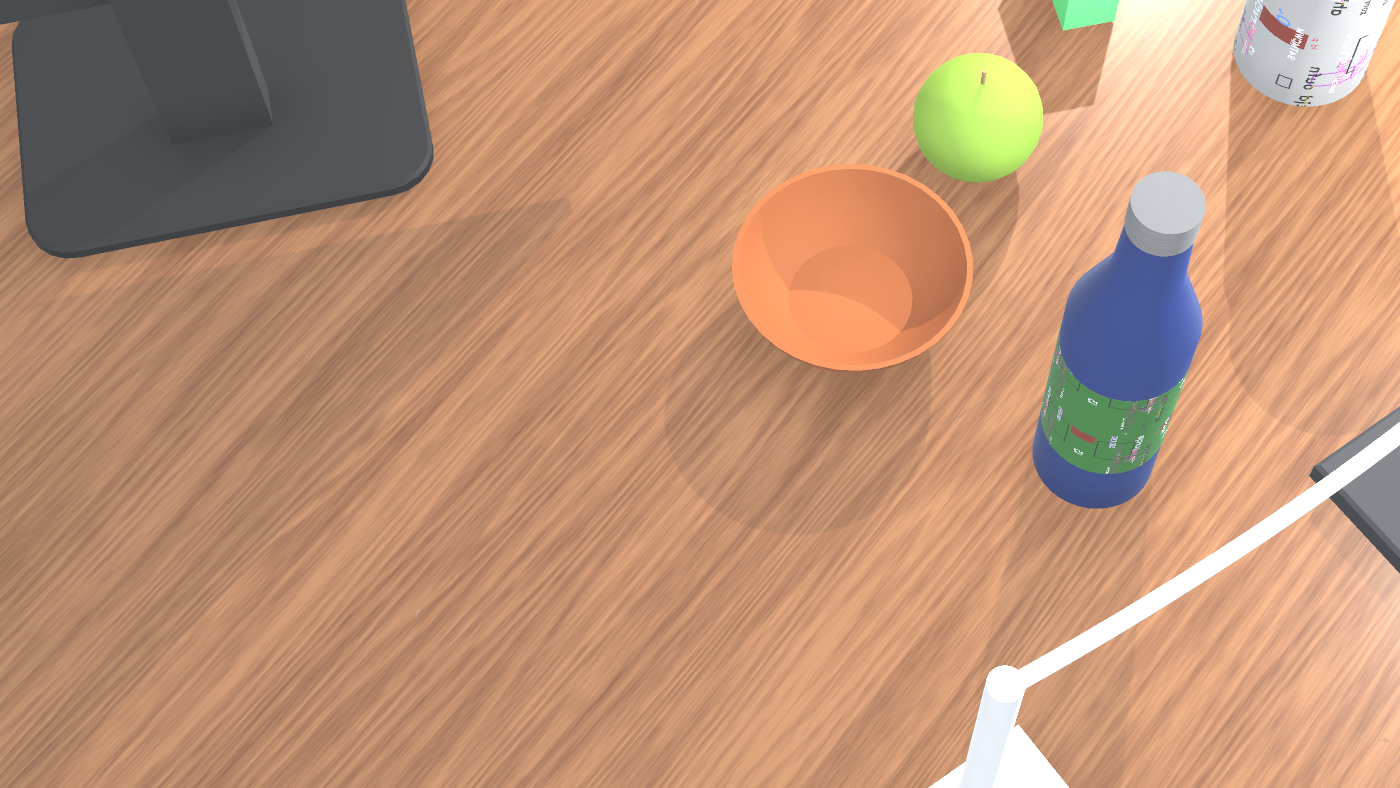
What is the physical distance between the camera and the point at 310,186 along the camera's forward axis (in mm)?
1133

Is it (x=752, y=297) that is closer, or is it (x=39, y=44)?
(x=752, y=297)

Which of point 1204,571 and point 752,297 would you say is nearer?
point 1204,571

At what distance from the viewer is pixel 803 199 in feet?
3.608

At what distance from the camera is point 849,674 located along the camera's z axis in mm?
1007

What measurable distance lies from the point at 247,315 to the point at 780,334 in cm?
28.0

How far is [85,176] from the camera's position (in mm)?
1141

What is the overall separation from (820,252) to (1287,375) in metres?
0.246

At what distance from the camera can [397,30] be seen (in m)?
1.179

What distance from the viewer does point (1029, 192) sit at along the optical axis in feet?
3.702

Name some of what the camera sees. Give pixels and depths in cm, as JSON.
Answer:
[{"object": "bottle", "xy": [1123, 352], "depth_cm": 91.2}]

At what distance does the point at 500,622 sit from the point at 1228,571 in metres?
0.353

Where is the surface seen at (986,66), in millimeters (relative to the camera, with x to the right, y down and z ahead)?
(148, -169, 1092)

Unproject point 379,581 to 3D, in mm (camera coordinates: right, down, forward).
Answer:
(-157, 92, 1037)

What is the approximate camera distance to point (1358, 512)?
1.022 metres

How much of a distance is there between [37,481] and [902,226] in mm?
460

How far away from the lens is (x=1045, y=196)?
3.697ft

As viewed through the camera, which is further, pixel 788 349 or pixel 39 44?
pixel 39 44
